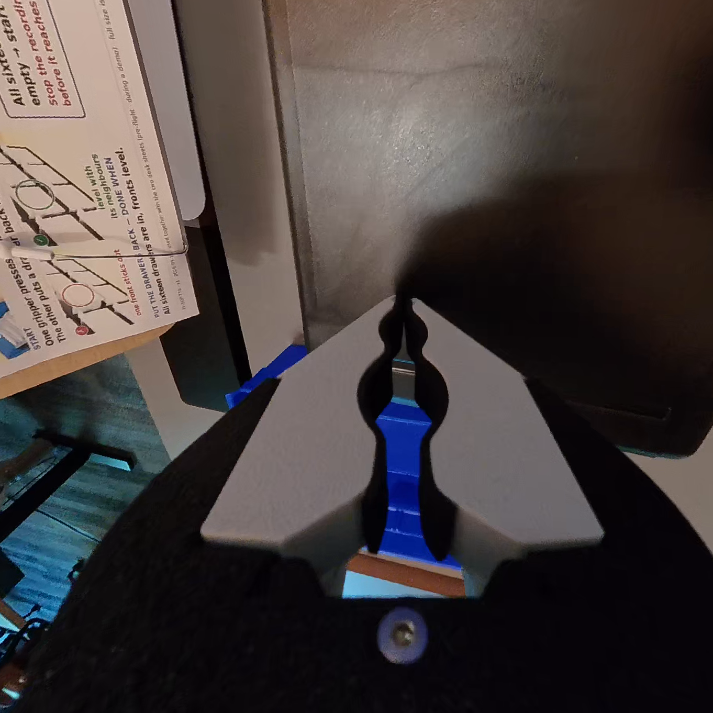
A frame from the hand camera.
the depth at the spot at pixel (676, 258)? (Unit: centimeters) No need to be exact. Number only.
11

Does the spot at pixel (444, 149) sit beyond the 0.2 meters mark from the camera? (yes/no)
no

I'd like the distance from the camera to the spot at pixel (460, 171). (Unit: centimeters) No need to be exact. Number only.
12

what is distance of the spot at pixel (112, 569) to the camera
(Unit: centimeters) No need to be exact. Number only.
7

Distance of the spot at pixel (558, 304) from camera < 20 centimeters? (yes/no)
yes

